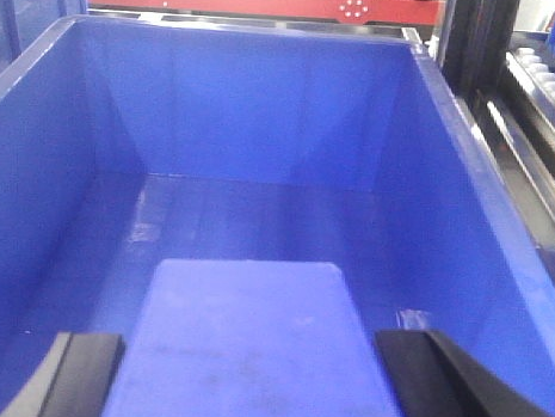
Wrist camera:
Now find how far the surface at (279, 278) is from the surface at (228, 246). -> 46.4 cm
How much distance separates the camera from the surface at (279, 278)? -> 10.6 cm
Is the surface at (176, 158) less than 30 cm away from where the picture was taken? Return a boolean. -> False
